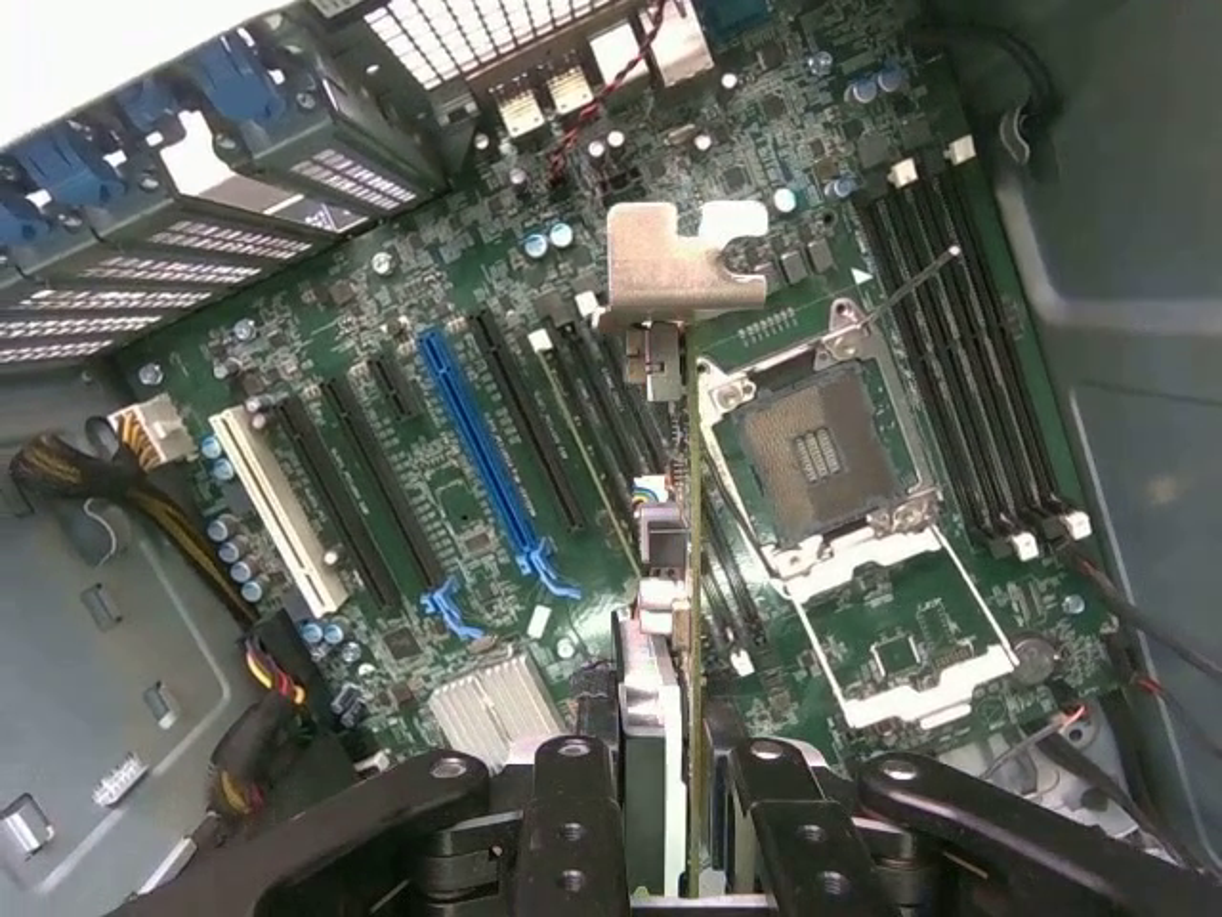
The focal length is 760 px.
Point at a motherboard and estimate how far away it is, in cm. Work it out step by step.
Position in the image: (440, 469)
Edges: (311, 655), (1018, 288)
Apparent size = √((1018 − 311)² + (655 − 288)²) = 797 px
Real size ≈ 30.6 cm
Depth = focal length × real size / apparent size = 760 × 30.6 / 797 = 29.2 cm
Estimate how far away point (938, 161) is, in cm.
25.1
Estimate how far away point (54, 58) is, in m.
0.124
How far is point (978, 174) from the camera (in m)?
0.265
